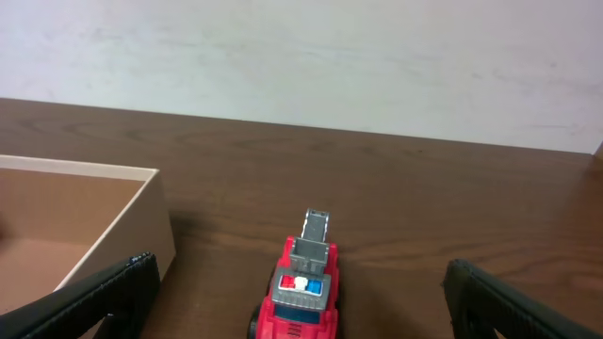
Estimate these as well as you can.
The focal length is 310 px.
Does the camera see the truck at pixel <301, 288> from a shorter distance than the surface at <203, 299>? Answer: Yes.
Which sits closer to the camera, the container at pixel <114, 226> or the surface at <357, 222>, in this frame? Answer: The container at pixel <114, 226>.
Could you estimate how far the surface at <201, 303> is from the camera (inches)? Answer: 10.7in.
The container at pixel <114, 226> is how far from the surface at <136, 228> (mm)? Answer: 30mm.
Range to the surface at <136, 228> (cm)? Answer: 23.3cm.
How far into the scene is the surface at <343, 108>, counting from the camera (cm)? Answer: 57.6cm.
